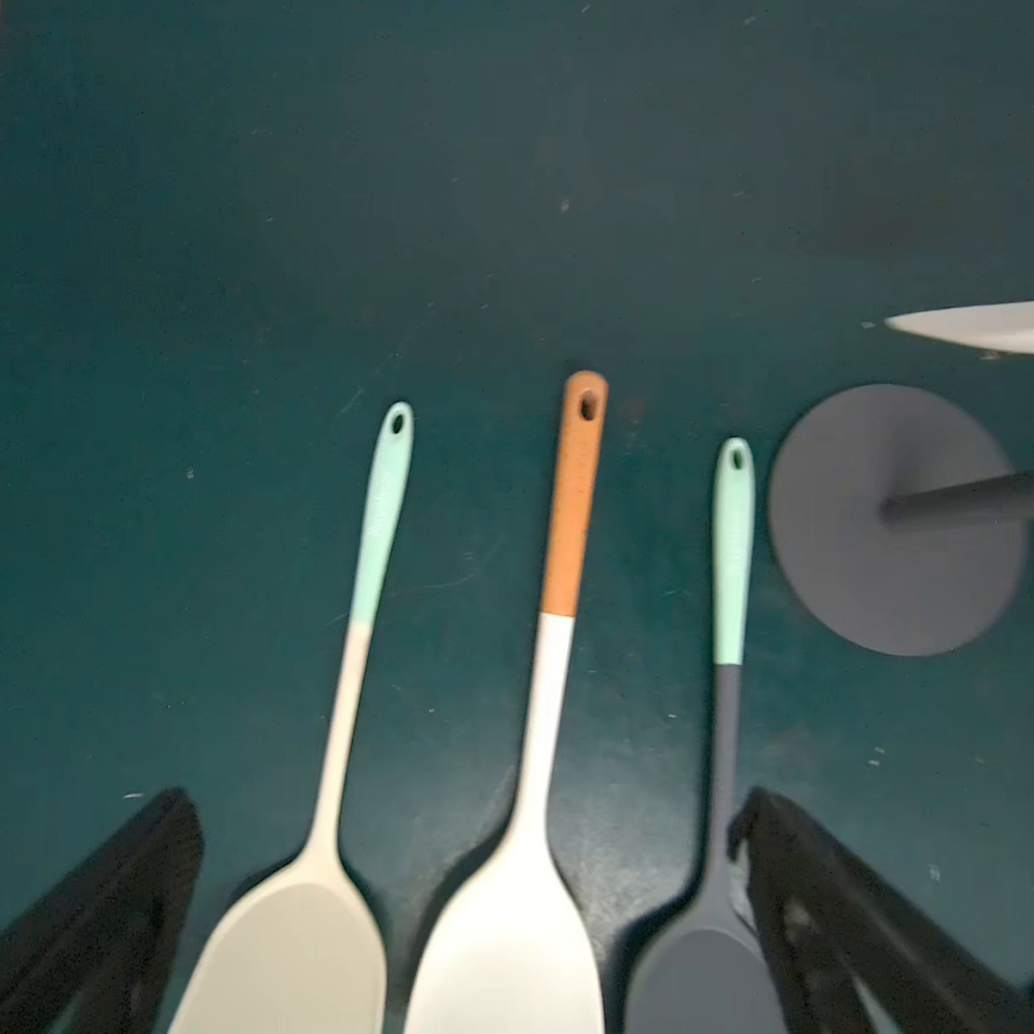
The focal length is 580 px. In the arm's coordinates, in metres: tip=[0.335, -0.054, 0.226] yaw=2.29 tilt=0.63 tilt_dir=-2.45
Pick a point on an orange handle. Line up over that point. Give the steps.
Orange handle: pixel (585, 389)
Going straight down, the gripper lands at: (463, 671)
Gap right in the image: about 0.066 m
Gap up in the image: about 0.138 m
Image right, in the arm's axes = (cos(yaw), sin(yaw)) = (cos(2.29), sin(2.29)) = (-0.659, 0.752)
Image up, in the arm's axes = (-sin(yaw), cos(yaw)) = (-0.752, -0.659)
Move = gap right * image right + gap up * image up = 0.066 * (-0.659, 0.752) + 0.138 * (-0.752, -0.659) = (-0.147, -0.041) m
Target = tip + move = (0.335, -0.054) + (-0.147, -0.041) = (0.188, -0.095) m
Length of the move = sqrt((-0.147)^2 + (-0.041)^2) = 0.153 m
Already lined up (within 0.02 m)? 0.153 >= 0.02, so no
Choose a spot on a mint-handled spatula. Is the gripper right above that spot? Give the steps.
Mint-handled spatula: pixel (700, 985)
Going straight down, the gripper lands at: (463, 671)
Gap right in the image: about 0.116 m
Gap up in the image: about -0.141 m
Image right, in the arm's axes = (cos(yaw), sin(yaw)) = (cos(2.29), sin(2.29)) = (-0.659, 0.752)
Image up, in the arm's axes = (-sin(yaw), cos(yaw)) = (-0.752, -0.659)
Move = gap right * image right + gap up * image up = 0.116 * (-0.659, 0.752) + (-0.141) * (-0.752, -0.659) = (0.030, 0.180) m
Target = tip + move = (0.335, -0.054) + (0.030, 0.180) = (0.365, 0.126) m
Length of the move = sqrt(0.030^2 + 0.180^2) = 0.182 m
Lined up (within 0.02 m)? 0.182 >= 0.02, so no
